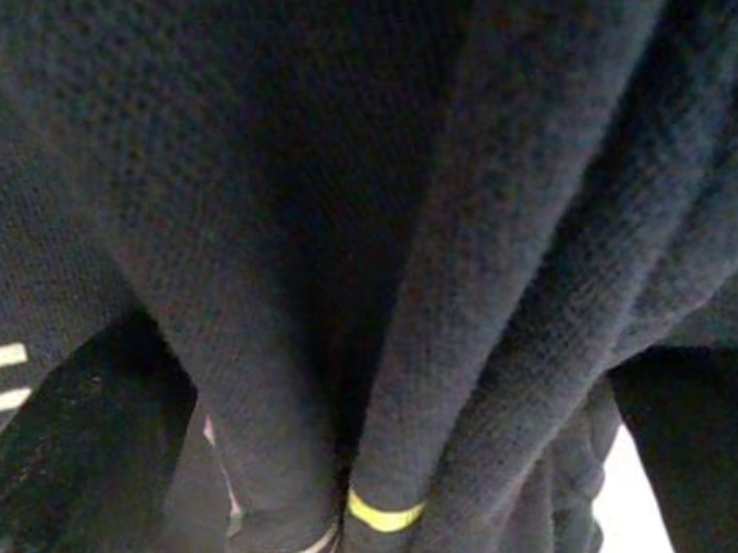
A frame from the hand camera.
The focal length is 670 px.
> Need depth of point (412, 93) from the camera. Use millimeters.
64 millimeters
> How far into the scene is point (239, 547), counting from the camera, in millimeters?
93 millimeters
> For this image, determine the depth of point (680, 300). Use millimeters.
59 millimeters
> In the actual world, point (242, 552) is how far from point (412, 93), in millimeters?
69 millimeters
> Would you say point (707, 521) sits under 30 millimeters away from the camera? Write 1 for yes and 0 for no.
0
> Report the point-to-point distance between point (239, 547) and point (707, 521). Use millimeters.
61 millimeters
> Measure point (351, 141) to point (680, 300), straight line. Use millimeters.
34 millimeters
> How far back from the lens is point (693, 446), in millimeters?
78 millimeters
